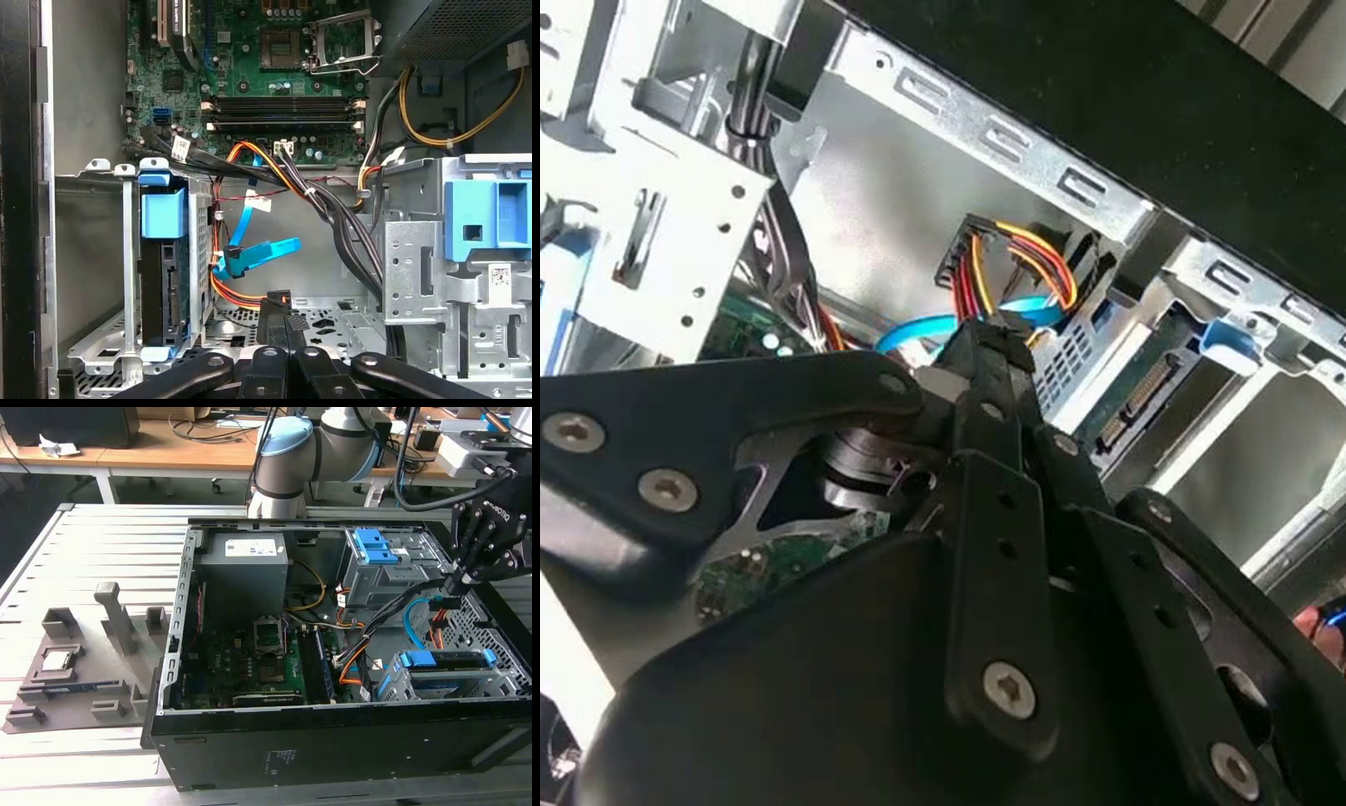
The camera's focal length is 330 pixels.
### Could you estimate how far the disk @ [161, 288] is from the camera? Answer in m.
0.203

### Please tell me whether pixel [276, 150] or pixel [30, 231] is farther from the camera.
pixel [276, 150]

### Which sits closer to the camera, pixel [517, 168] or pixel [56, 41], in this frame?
pixel [517, 168]

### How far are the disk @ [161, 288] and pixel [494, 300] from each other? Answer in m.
0.198

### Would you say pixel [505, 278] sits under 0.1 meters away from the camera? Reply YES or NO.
NO

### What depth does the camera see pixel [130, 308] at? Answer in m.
0.200

